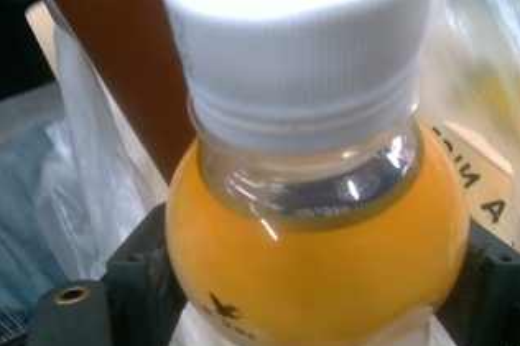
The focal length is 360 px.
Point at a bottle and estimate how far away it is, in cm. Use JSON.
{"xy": [318, 215], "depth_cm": 5.8}
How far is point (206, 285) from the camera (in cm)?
6.5
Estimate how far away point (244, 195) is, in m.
0.061
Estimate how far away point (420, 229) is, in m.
0.061
